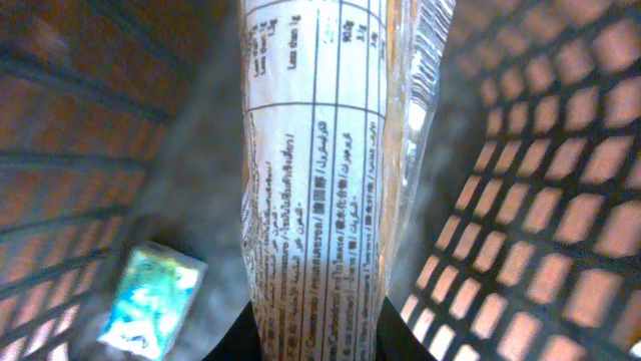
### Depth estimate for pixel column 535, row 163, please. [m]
0.20 m

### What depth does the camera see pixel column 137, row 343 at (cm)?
23 cm

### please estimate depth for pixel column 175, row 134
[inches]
10 in

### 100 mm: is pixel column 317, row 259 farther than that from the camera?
no

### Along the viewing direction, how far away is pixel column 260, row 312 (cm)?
7 cm

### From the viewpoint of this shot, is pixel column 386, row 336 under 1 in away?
no

